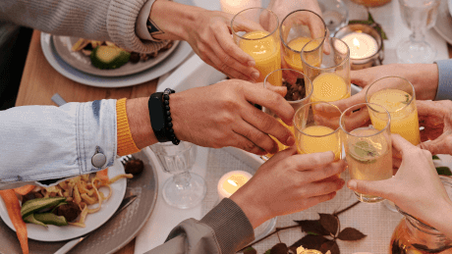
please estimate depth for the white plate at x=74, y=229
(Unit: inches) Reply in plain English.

Approximately 42.8 in.

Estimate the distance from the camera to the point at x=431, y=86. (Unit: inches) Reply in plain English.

I'd say 46.9 in.

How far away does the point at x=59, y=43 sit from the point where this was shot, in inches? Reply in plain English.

Approximately 51.6 in.

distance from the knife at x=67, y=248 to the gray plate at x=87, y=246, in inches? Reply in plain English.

Looks like 1.1 in.

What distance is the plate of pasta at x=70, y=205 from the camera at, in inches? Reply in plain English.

43.0 in from the camera.

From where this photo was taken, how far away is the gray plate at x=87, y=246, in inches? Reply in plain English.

42.5 in.

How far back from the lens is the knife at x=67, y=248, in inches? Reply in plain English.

Around 42.1 in.

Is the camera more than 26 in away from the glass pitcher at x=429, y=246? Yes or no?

yes

